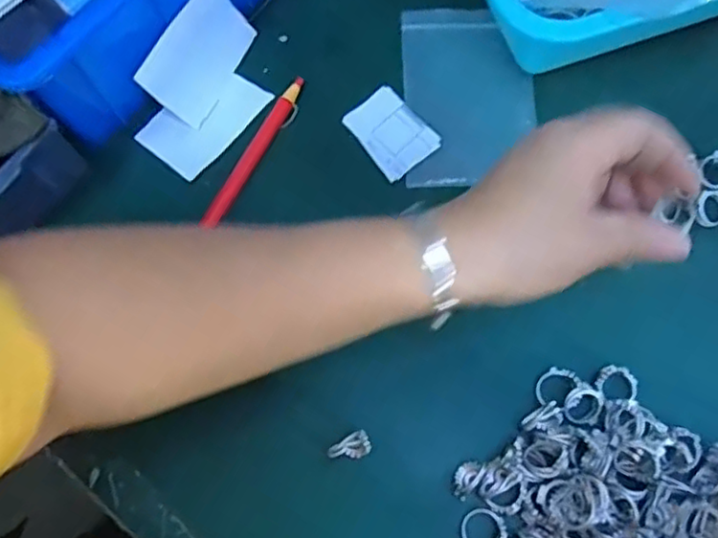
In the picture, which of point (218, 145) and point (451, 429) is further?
point (218, 145)

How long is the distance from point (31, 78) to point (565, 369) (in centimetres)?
30.3

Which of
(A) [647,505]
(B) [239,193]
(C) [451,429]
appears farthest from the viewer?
(B) [239,193]

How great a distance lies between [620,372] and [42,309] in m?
0.27

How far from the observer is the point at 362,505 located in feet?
1.04

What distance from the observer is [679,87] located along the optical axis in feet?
1.25

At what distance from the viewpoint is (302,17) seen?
0.41 m

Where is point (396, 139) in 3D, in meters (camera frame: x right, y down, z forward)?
(0.023, -0.077, 0.379)

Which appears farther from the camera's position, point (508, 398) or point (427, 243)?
point (508, 398)

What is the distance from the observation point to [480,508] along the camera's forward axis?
0.31 meters

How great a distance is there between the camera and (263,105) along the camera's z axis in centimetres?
39.8

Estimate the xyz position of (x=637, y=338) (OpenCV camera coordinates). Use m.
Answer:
(0.153, 0.038, 0.333)

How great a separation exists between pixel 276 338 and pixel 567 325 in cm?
16.3

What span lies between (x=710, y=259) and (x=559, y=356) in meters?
0.11

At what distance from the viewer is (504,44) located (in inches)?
15.39

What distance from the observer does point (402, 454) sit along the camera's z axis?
0.32 metres

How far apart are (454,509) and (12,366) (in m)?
0.21

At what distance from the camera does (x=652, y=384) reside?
0.32m

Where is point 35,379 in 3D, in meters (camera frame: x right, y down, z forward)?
(-0.113, 0.039, 0.225)

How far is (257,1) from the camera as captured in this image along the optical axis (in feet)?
1.35

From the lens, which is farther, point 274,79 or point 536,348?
point 274,79

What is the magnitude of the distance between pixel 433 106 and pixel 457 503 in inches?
9.03

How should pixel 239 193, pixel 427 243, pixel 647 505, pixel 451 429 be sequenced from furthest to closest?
pixel 239 193 → pixel 451 429 → pixel 647 505 → pixel 427 243
